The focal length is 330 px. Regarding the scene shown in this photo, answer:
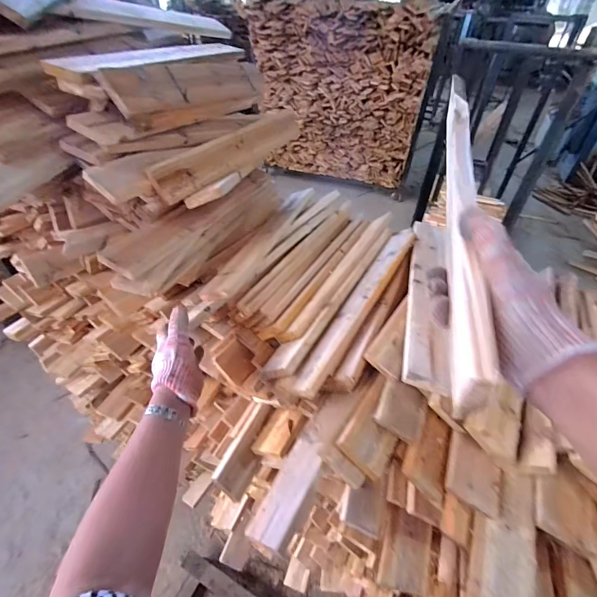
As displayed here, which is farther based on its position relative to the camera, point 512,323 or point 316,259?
point 316,259

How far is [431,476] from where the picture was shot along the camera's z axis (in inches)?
19.43

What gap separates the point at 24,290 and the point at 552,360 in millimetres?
1193

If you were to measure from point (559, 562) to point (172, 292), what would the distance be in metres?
0.850

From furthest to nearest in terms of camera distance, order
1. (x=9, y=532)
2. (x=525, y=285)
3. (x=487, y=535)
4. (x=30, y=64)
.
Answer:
(x=9, y=532) > (x=30, y=64) > (x=487, y=535) > (x=525, y=285)

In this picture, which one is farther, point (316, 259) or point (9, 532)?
point (9, 532)

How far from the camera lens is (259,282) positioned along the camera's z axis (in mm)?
672

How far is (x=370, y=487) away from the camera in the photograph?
0.569m

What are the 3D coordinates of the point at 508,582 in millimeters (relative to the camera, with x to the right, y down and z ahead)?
(271, 368, 424)

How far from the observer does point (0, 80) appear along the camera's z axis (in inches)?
20.97

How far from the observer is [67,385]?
4.069 ft

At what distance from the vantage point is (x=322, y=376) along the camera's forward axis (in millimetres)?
518

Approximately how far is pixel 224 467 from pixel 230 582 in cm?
117.6

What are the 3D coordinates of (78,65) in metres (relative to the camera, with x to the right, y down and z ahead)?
(-0.362, -0.384, 0.539)

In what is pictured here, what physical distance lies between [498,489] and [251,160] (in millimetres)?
791

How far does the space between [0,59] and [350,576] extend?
4.467ft

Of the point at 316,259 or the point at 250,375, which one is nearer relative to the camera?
the point at 250,375

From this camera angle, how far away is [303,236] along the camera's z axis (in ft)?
2.567

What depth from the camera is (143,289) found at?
573 mm

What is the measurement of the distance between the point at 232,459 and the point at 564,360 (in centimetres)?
55.1

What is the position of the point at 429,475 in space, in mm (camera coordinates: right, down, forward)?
(197, 266, 493)

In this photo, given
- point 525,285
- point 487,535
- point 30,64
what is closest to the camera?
point 525,285

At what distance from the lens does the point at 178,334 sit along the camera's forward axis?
47.4cm
